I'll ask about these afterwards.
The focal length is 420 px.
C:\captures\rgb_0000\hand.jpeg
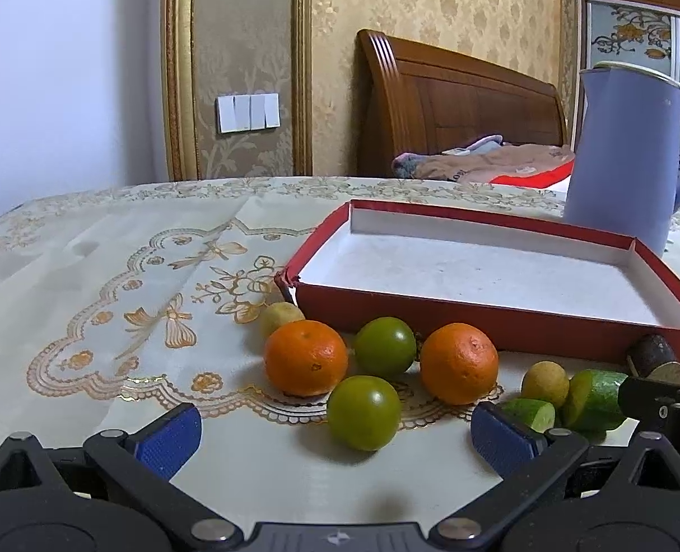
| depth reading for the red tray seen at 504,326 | 237 mm |
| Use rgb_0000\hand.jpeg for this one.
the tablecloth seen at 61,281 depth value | 331 mm |
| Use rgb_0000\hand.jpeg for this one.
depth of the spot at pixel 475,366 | 196 mm |
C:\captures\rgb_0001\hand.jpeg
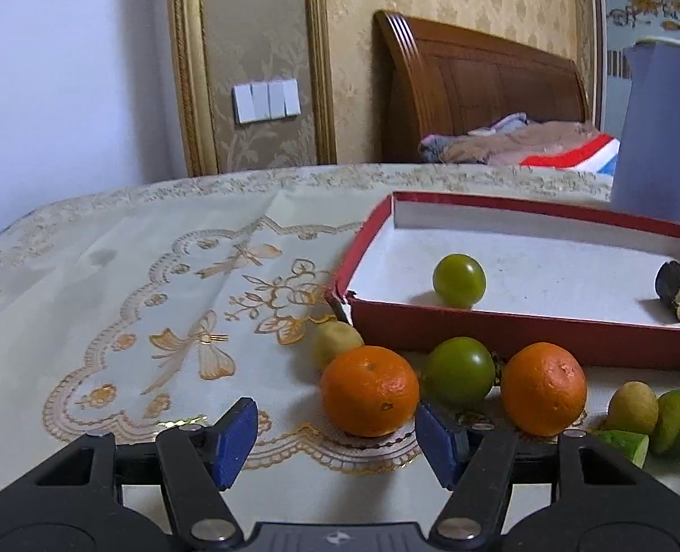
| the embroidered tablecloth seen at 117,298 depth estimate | 302 mm |
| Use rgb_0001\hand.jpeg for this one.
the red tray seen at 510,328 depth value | 200 mm |
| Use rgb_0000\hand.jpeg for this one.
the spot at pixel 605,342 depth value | 228 mm |
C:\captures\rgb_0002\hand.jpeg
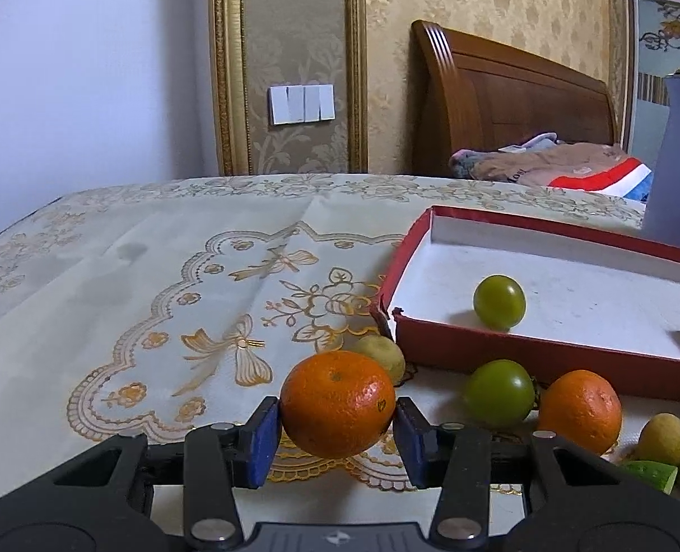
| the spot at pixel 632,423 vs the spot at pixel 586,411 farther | the spot at pixel 632,423 |
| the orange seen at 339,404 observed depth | 131 mm |
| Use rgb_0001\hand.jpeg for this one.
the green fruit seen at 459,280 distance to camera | 253 mm |
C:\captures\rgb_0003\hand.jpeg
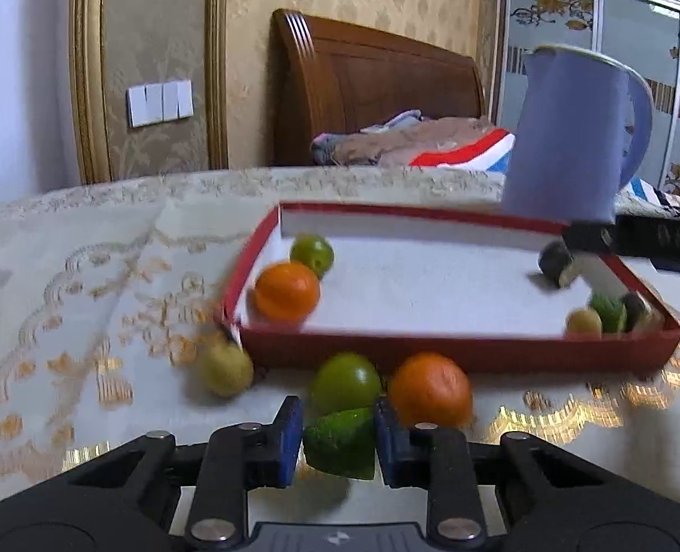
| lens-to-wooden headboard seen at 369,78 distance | 1412 mm |
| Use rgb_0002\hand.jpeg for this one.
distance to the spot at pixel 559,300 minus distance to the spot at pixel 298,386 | 153 mm |
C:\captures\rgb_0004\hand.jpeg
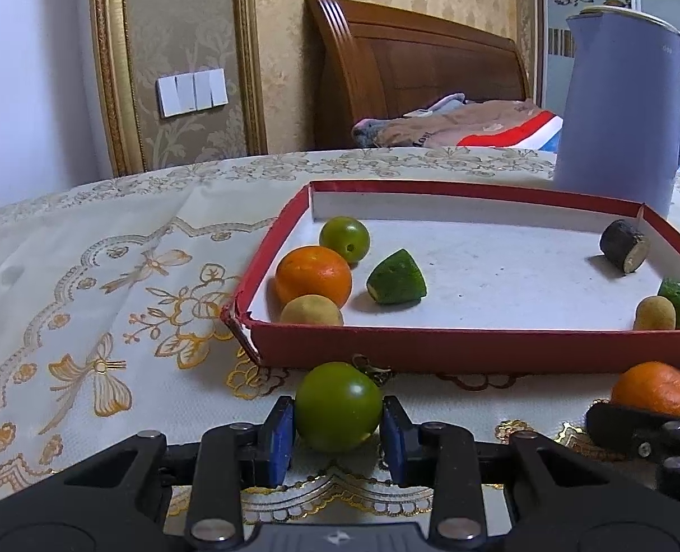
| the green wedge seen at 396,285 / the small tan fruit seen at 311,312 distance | 60 mm |
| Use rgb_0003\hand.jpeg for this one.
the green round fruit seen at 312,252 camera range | 313 mm |
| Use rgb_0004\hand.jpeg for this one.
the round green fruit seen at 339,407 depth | 136 mm |
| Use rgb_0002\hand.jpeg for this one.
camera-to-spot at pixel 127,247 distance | 395 mm |
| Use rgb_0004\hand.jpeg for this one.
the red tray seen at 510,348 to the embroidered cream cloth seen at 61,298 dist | 303 mm |
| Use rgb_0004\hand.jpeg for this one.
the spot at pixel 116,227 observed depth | 384 mm |
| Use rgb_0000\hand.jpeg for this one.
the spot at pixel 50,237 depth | 440 mm |
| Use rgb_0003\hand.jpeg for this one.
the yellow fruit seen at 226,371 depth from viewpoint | 205 mm |
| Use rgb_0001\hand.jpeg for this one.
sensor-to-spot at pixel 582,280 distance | 292 mm |
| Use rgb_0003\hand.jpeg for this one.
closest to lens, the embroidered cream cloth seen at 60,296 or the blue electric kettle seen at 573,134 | the embroidered cream cloth |
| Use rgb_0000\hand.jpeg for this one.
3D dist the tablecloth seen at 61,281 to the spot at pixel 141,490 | 348 mm |
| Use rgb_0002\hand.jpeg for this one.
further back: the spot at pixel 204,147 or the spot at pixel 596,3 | the spot at pixel 596,3 |
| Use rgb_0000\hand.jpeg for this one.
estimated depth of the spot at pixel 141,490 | 66 mm |
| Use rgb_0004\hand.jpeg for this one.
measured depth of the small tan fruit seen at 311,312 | 199 mm |
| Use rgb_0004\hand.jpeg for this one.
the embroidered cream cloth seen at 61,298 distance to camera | 268 mm |
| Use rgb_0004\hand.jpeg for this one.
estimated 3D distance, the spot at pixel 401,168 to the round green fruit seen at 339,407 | 415 mm |
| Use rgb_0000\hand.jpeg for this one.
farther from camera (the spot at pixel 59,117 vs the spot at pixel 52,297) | the spot at pixel 59,117 |
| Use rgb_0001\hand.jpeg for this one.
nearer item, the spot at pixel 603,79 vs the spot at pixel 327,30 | the spot at pixel 327,30 |
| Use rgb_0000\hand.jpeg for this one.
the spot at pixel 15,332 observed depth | 252 mm |
